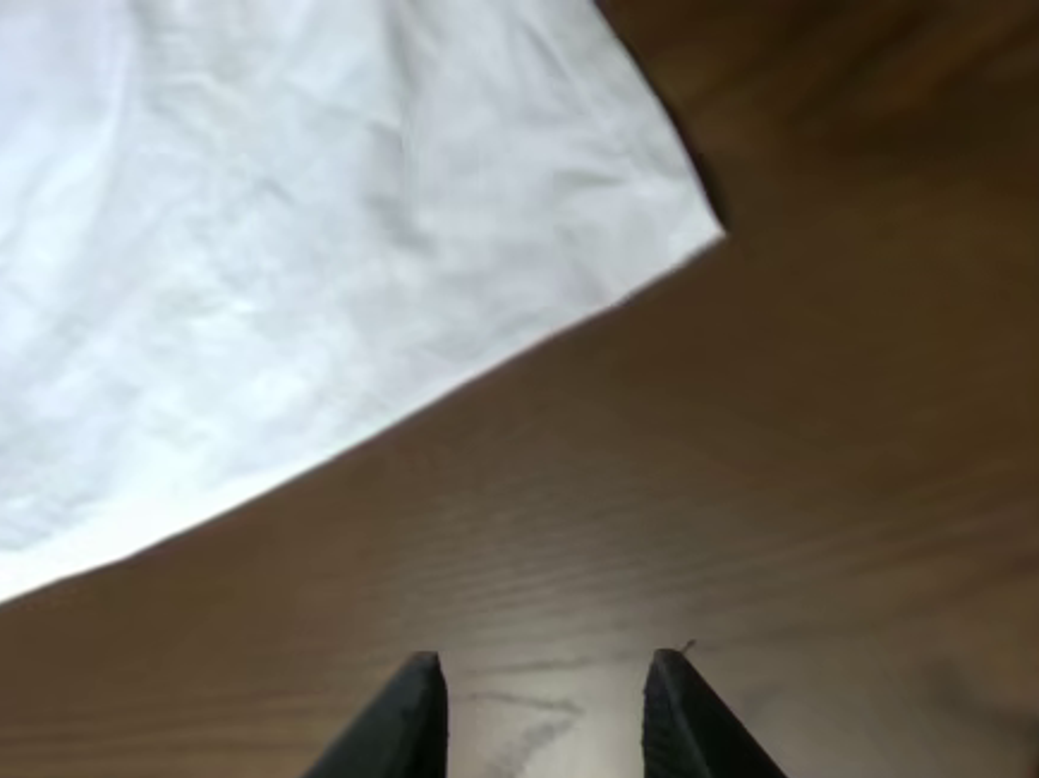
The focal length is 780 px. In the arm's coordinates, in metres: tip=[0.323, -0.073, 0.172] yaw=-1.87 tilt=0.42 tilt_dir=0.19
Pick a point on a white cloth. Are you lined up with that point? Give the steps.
White cloth: at (187, 223)
Spot straight below the gripper: (654, 494)
Gap right in the picture: about -0.183 m
Gap up in the picture: about 0.102 m
Picture right, in the arm's axes = (cos(yaw), sin(yaw)) = (cos(-1.87), sin(-1.87)) = (-0.295, -0.956)
Picture up, in the arm's axes = (-sin(yaw), cos(yaw)) = (0.956, -0.295)
Move = gap right * picture right + gap up * picture up = -0.183 * (-0.295, -0.956) + 0.102 * (0.956, -0.295) = (0.151, 0.145) m
Goal = tip + move = (0.323, -0.073) + (0.151, 0.145) = (0.474, 0.072) m
Length of the move = sqrt(0.151^2 + 0.145^2) = 0.209 m
Lined up (within 0.02 m)? 0.209 >= 0.02, so no
